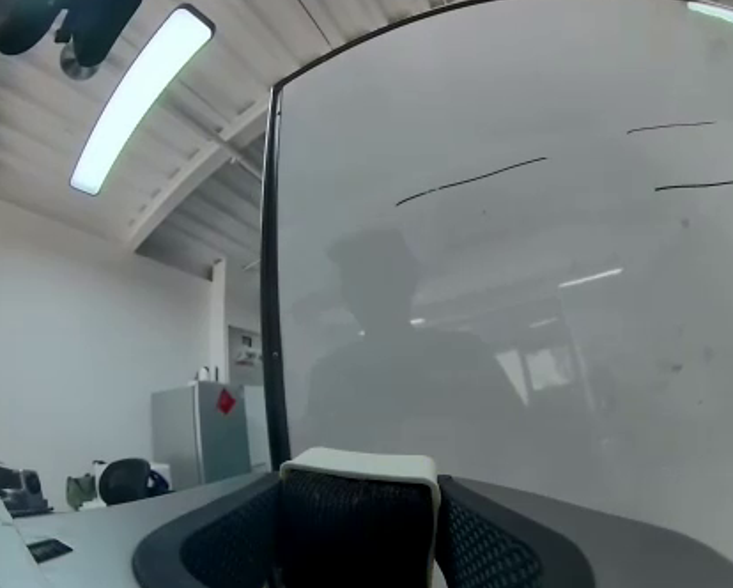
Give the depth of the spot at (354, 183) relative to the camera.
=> 24.4 cm
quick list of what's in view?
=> A whiteboard with black marker lines, an eraser held in dark gripper fingers, a grey fridge-like cabinet with a red diamond on it, a dark chair back, a white wall and ceiling lights.
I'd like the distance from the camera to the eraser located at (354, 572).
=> 6.9 cm
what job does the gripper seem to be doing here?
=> Wiping marker lines off a whiteboard
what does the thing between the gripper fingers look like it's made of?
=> It looks like dark, fuzzy felt or foam with a pale, smooth backing, probably plastic.
